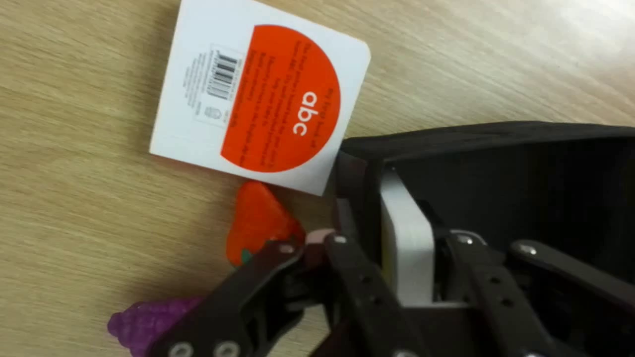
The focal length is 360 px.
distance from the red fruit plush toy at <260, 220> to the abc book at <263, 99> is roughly 2.6 in
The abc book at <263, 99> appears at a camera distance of 7.7 in.
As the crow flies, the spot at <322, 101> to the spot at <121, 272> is 6.1 in.
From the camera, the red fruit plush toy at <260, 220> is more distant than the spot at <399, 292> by 2.2 in.
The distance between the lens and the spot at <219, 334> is 3.3 in.
